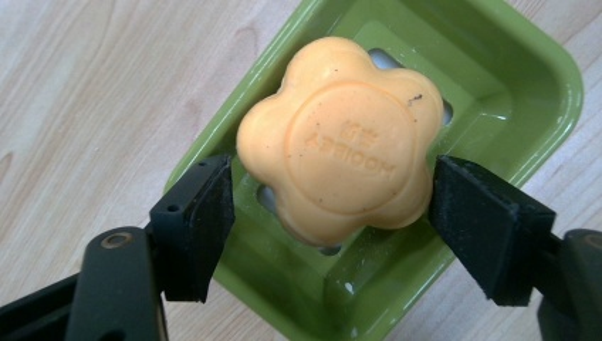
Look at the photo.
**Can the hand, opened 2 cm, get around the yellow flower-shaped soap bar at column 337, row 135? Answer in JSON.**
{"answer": false}

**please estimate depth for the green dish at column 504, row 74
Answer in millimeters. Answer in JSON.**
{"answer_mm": 107}

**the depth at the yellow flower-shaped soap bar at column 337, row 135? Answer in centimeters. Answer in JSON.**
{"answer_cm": 7.3}

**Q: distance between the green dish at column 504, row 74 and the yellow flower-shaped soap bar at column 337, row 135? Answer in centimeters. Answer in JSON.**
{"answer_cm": 7.5}

